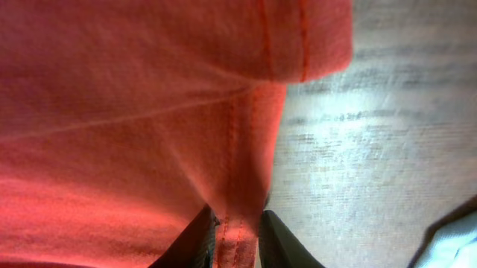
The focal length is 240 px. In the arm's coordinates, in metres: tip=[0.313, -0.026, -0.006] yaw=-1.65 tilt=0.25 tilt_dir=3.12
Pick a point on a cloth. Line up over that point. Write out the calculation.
Cloth: at (451, 250)
Going straight down, the gripper lands at: (235, 217)
Offset right in the image ~ 0.098 m
Offset up in the image ~ -0.023 m
Image right, in the arm's axes = (cos(yaw), sin(yaw)) = (cos(-1.65), sin(-1.65)) = (-0.079, -0.997)
Image up, in the arm's axes = (-sin(yaw), cos(yaw)) = (0.997, -0.079)
Move = offset right * image right + offset up * image up = 0.098 * (-0.079, -0.997) + (-0.023) * (0.997, -0.079) = (-0.031, -0.096) m
Goal = tip + move = (0.313, -0.026) + (-0.031, -0.096) = (0.282, -0.122) m
Distance to move = sqrt((-0.031)**2 + (-0.096)**2) = 0.101 m
Lined up to begin with (within 0.02 m)? 0.101 >= 0.02, so no
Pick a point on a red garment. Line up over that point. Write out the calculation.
Red garment: at (143, 81)
Going straight down, the gripper lands at: (235, 217)
Offset right in the image ~ -0.024 m
Offset up in the image ~ 0.057 m
Image right, in the arm's axes = (cos(yaw), sin(yaw)) = (cos(-1.65), sin(-1.65)) = (-0.079, -0.997)
Image up, in the arm's axes = (-sin(yaw), cos(yaw)) = (0.997, -0.079)
Move = offset right * image right + offset up * image up = -0.024 * (-0.079, -0.997) + 0.057 * (0.997, -0.079) = (0.059, 0.019) m
Goal = tip + move = (0.313, -0.026) + (0.059, 0.019) = (0.372, -0.007) m
Distance to move = sqrt(0.059**2 + 0.019**2) = 0.062 m
Lined up to begin with (within 0.02 m)? 0.062 >= 0.02, so no
